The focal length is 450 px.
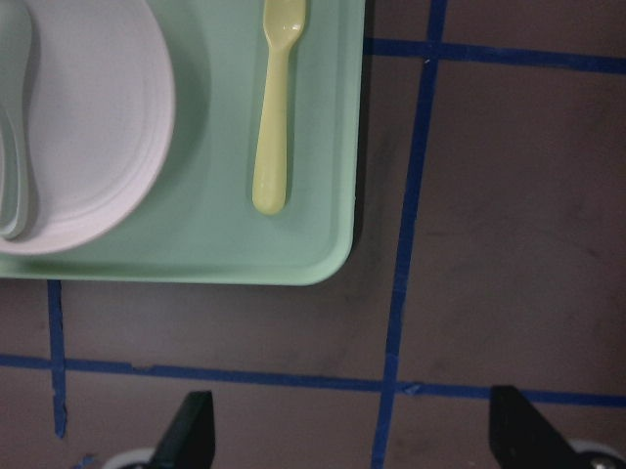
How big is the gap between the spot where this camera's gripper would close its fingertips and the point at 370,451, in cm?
21.5

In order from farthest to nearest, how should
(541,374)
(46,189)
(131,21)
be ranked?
1. (541,374)
2. (46,189)
3. (131,21)

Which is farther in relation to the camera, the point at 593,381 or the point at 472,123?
the point at 593,381

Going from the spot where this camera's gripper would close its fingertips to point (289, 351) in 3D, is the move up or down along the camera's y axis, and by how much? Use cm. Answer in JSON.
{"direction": "down", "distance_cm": 2.5}

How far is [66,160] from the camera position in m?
0.290

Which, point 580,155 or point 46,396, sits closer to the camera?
point 580,155

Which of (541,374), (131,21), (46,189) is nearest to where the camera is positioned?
(131,21)

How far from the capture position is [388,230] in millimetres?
307

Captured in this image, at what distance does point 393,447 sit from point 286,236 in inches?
7.18

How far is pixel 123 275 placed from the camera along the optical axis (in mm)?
303

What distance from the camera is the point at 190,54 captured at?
0.926 ft

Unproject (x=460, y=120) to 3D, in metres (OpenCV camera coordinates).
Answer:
(0.093, -0.074, 0.291)

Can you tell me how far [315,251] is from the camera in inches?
12.10

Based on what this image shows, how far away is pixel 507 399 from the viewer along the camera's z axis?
135 mm

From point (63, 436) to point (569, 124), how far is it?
42.3cm

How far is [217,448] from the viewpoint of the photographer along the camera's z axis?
34.5cm

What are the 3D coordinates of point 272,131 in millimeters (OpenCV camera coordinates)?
(-26, -65, 283)

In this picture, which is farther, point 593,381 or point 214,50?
point 593,381

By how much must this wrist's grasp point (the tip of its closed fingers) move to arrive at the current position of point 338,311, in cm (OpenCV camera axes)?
(0.5, -0.5, 15.9)

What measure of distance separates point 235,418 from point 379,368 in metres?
0.114

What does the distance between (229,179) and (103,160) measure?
80 millimetres

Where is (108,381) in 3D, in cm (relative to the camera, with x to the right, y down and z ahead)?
(-15.1, 10.7, 33.3)

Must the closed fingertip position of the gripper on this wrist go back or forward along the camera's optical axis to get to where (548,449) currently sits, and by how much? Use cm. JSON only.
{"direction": "back", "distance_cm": 5.0}

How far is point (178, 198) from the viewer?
0.984 feet

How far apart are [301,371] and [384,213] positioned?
0.426 feet

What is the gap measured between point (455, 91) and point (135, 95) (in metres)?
0.200

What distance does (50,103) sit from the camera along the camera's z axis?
28.3cm
